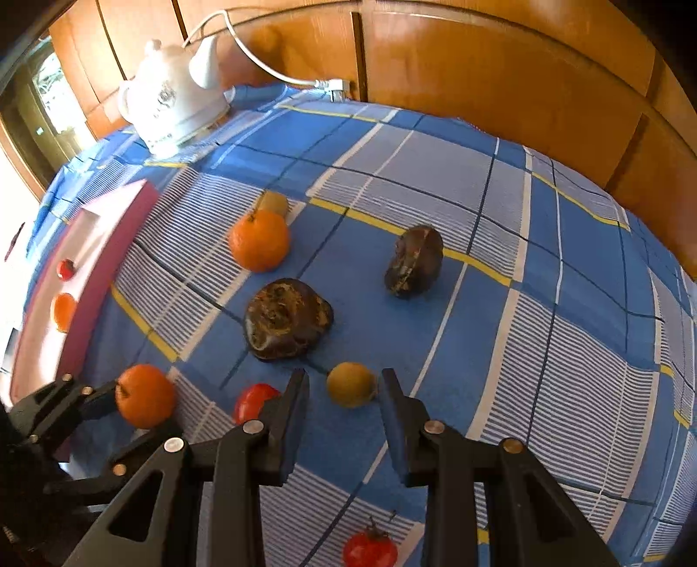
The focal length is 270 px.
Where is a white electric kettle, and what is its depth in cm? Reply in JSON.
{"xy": [185, 107], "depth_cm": 23.8}
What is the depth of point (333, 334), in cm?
15.3
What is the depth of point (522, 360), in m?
0.134
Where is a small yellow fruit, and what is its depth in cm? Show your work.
Location: (349, 382)
Edges: (351, 362), (351, 408)
Size in the image = 408 - 362 = 46 px
True size ≈ 2.2 cm
Depth = focal length * true size / size in the image = 270 * 2.2 / 46 = 12.9 cm
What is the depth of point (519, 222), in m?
0.178
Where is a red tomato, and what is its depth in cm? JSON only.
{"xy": [250, 402], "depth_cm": 11.8}
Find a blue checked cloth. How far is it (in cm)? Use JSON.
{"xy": [553, 331], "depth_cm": 13.9}
